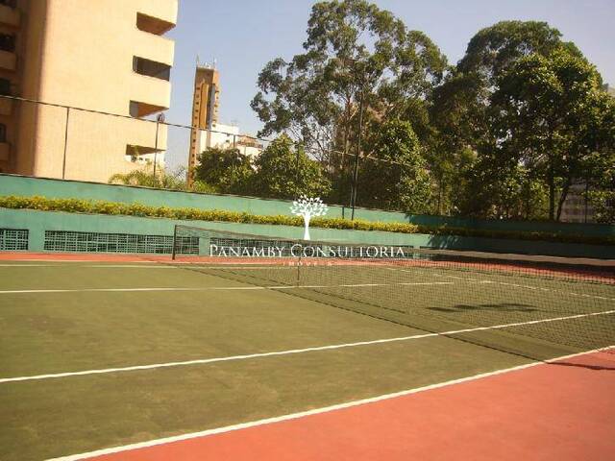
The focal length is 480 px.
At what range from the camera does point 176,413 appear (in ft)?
14.4

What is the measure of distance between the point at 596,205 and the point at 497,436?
32500mm

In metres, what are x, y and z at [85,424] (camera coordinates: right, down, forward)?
(-1.85, 1.61, 4.04)

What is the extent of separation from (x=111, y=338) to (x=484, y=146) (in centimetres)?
3301

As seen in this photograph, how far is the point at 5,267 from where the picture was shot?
12750 millimetres

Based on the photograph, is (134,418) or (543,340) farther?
(543,340)

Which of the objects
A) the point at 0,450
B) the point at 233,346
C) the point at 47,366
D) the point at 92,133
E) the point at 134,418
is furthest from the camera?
the point at 92,133

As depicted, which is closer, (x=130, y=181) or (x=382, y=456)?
(x=382, y=456)

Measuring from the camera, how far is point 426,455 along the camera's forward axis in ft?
12.9

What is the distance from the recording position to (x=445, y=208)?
130 ft

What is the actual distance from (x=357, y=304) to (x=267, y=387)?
619cm

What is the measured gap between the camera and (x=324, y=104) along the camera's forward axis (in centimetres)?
4347

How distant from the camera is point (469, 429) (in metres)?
4.54

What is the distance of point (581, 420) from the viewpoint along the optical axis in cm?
498

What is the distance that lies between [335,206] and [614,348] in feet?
63.2

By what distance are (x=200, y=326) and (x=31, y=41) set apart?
28.3m

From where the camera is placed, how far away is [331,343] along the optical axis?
7.49 metres

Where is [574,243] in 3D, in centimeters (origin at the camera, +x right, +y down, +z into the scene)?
(1696, 82, 3083)

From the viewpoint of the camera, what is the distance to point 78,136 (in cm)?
1973

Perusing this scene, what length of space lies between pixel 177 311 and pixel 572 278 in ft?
74.1

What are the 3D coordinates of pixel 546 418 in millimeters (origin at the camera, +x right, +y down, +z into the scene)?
(2446, 1924, 4965)

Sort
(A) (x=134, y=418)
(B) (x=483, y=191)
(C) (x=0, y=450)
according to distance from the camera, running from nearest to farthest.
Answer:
(C) (x=0, y=450) < (A) (x=134, y=418) < (B) (x=483, y=191)

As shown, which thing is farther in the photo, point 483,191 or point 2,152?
point 483,191
